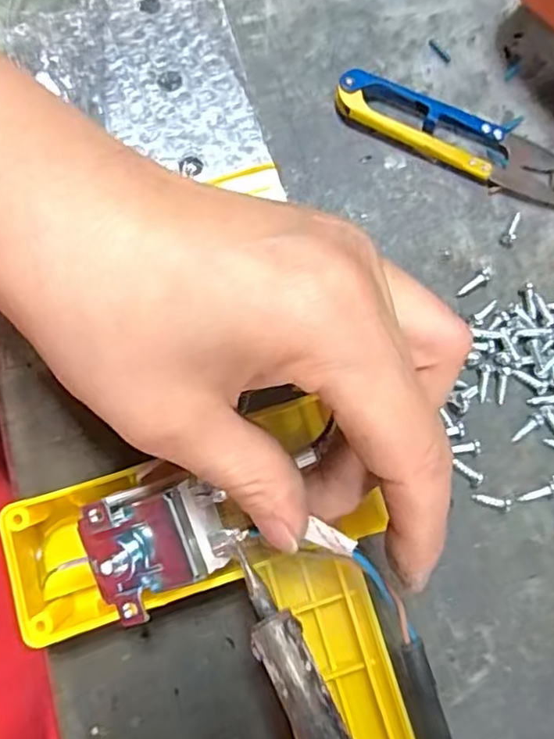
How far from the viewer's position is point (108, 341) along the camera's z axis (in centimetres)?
12.9

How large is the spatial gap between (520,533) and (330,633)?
3.05 inches

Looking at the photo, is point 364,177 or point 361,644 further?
point 364,177

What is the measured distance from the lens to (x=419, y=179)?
0.776ft

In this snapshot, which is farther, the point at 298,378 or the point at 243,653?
the point at 243,653

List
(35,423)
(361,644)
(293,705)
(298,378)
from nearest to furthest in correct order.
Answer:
(298,378) < (293,705) < (361,644) < (35,423)

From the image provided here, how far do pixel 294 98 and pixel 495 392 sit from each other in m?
0.140

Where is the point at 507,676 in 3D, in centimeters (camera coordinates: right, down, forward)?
(7.9, 10.5, 21.6)

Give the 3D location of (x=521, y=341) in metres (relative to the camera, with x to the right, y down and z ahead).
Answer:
(0.092, -0.011, 0.227)

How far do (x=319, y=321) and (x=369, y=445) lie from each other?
1.22 inches

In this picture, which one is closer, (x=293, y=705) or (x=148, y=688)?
(x=293, y=705)

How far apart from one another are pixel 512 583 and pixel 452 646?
0.099ft

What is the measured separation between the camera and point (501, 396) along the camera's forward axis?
22.5 cm

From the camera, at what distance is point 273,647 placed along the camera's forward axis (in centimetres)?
16.6

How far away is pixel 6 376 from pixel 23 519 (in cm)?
5.5

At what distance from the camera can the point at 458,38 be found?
245 mm

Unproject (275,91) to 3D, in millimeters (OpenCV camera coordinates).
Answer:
(-1, -113, 241)

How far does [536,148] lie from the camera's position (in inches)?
9.33

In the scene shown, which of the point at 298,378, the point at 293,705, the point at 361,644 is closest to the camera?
the point at 298,378

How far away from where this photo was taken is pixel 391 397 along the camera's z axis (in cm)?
12.8

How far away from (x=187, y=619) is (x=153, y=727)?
0.036 m

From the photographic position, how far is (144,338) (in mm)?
127

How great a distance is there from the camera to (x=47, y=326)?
0.431 ft
